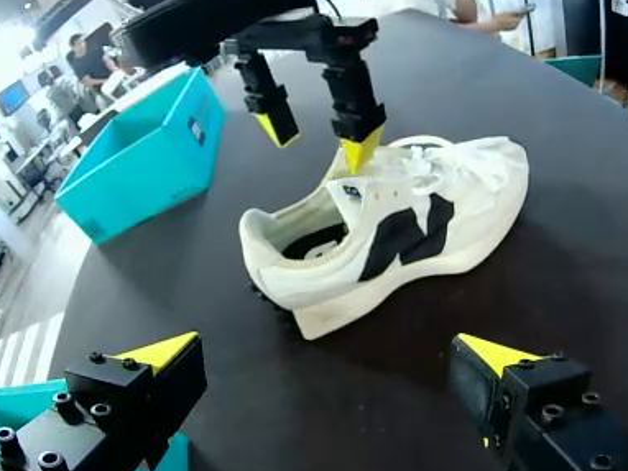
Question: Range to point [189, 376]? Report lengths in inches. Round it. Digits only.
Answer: 4

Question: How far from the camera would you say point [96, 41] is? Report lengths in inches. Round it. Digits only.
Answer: 174

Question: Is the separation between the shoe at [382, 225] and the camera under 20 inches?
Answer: Yep

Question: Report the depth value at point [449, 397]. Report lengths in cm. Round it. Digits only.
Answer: 23

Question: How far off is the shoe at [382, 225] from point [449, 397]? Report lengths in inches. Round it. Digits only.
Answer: 6

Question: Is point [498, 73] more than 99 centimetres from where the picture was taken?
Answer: Nope

